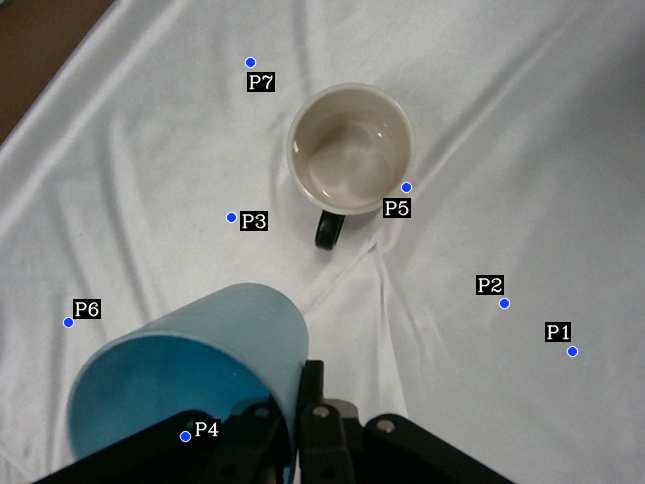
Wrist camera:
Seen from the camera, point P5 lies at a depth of 36.4 cm.
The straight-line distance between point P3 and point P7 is 14.9 cm.
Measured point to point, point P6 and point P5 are 37.4 cm apart.
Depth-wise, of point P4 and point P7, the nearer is point P4.
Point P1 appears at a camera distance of 36.0 cm.
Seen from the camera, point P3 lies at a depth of 38.3 cm.
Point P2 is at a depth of 36.3 cm.
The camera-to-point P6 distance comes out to 40.6 cm.
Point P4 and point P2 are 33.0 cm apart.
